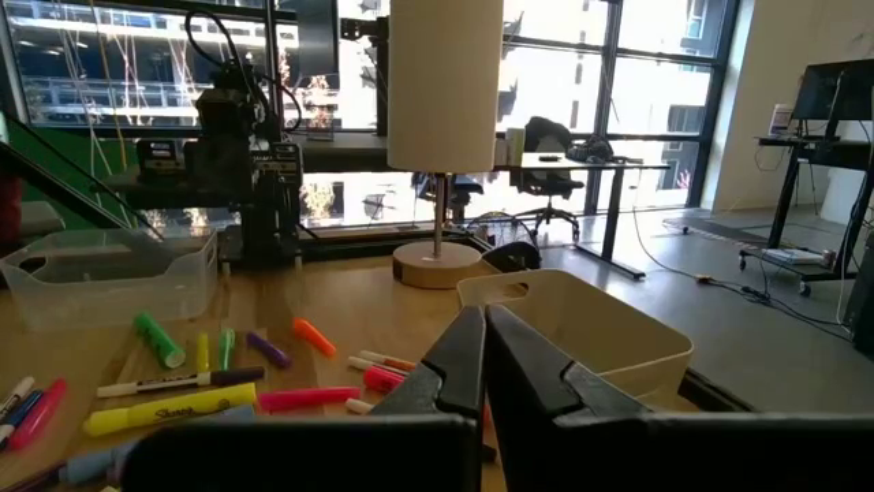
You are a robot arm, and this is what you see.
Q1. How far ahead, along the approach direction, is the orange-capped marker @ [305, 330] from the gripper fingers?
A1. Around 0.335 m.

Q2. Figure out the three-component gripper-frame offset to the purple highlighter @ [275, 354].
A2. 0.185 m to the left, then 0.204 m down, then 0.286 m forward.

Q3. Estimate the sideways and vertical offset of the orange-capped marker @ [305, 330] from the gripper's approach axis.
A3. 0.169 m to the left, then 0.205 m down.

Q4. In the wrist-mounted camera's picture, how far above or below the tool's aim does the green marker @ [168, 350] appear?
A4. 0.195 m down.

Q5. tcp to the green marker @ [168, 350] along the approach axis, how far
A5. Around 0.277 m.

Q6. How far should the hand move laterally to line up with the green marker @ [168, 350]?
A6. 0.288 m to the left.

